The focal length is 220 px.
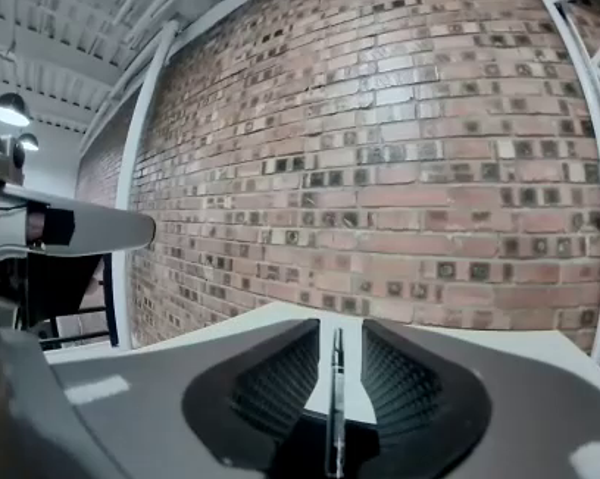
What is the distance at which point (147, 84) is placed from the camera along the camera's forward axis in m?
1.24

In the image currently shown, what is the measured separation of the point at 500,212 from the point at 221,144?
1025 millimetres

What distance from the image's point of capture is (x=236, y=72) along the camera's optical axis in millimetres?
891

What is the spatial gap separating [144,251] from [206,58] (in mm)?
1257

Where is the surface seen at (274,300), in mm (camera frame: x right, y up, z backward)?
(-87, -201, -741)

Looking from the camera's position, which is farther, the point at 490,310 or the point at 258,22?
the point at 258,22

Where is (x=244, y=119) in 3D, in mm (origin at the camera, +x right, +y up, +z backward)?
(-239, 479, -831)

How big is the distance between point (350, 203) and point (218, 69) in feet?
3.50

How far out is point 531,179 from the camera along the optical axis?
336mm

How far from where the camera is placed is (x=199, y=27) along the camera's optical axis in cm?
120.3

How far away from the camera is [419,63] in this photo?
46.3 cm

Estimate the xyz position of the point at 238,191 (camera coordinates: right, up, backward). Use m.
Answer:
(-0.234, 0.176, -0.831)

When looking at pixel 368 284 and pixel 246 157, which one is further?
pixel 246 157

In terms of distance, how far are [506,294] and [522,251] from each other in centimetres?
10.8

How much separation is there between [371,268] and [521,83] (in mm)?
661

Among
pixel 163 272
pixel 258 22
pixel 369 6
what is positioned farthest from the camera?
pixel 163 272

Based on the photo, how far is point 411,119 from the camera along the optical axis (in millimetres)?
491

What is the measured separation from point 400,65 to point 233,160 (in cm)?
70.0

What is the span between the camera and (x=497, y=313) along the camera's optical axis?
391 mm

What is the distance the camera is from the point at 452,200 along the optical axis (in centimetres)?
44.7

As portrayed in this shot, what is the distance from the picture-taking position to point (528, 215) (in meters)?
0.35

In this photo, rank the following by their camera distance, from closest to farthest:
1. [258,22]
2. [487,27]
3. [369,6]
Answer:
[487,27]
[369,6]
[258,22]
